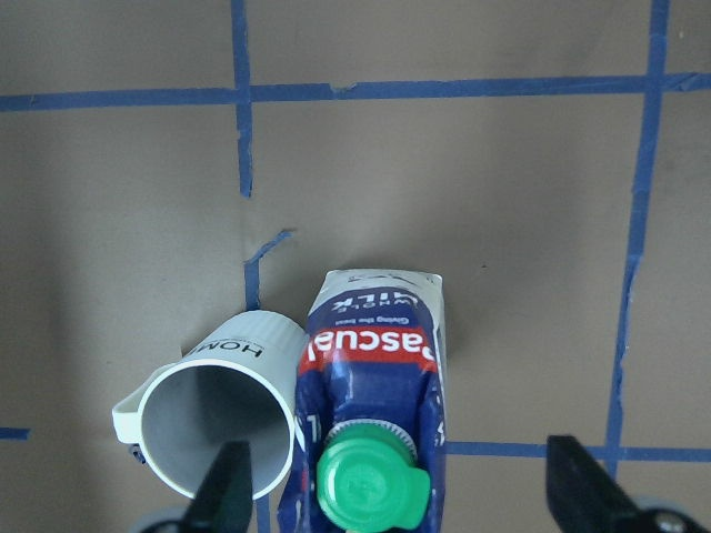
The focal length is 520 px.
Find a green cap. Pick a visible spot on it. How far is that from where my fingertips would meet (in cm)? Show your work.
Where the fingertips would meet: pixel (395, 452), depth ≈ 16.0 cm
Green cap: pixel (371, 489), depth ≈ 15.2 cm
Forward = object depth − fingertip depth = 15.2 − 16.0 = -0.8 cm
Right of the fingertips ≈ -0.8 cm
Down from the fingertips ≈ 0.8 cm
Straight-line distance = √(forward² + right² + down²) = √((-0.8)² + (-0.8)² + 0.8²) = 1.4 cm
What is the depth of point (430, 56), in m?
0.306
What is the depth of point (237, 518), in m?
0.130
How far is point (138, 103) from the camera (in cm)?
32.6
